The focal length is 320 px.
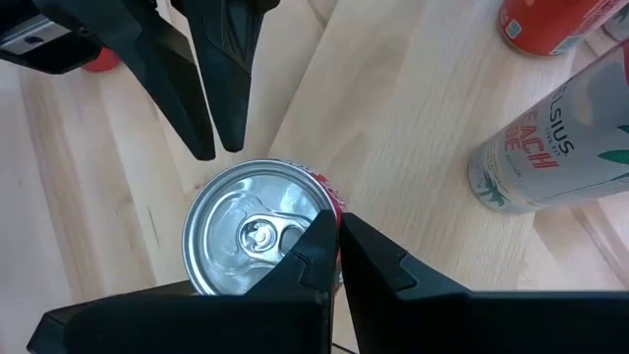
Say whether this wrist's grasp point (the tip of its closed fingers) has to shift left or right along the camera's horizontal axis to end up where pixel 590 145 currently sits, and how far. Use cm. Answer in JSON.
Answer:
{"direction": "right", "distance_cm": 9.9}

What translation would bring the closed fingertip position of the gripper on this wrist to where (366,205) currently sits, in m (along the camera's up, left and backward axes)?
(-0.004, -0.028, -0.123)

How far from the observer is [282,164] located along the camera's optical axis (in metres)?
0.121

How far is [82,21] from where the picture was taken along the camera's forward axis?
0.377ft

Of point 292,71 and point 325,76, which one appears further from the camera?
point 292,71

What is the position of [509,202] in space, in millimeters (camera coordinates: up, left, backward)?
(-17, -124, -200)

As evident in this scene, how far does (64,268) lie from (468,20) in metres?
0.407

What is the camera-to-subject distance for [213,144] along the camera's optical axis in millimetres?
133

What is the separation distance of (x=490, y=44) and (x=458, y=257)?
0.173m

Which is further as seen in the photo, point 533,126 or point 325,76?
point 325,76

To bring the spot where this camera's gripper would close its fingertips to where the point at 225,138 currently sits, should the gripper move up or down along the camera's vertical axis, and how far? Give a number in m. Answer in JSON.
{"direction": "up", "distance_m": 0.033}

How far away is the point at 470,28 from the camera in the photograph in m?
0.262

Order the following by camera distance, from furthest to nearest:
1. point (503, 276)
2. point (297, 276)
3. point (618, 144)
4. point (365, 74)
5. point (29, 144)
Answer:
point (29, 144), point (365, 74), point (503, 276), point (618, 144), point (297, 276)

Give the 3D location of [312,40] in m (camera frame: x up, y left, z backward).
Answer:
(0.133, 0.001, -0.318)

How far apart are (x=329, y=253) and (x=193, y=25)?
0.095 metres

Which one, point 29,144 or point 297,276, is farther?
point 29,144

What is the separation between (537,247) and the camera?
0.852 ft

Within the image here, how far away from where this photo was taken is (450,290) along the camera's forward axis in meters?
0.059

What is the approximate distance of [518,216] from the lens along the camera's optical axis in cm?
22.4

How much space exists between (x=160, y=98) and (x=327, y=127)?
5.68 inches

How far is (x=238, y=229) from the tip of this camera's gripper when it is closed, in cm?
3.9

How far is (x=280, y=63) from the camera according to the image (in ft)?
1.029

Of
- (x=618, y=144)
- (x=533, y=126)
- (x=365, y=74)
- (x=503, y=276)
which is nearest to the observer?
(x=618, y=144)

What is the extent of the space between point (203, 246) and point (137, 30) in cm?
8.4

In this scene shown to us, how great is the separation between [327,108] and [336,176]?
0.055 metres

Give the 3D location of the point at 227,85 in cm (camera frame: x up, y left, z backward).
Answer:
(3.3, 3.2, -11.9)

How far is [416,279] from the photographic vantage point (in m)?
0.062
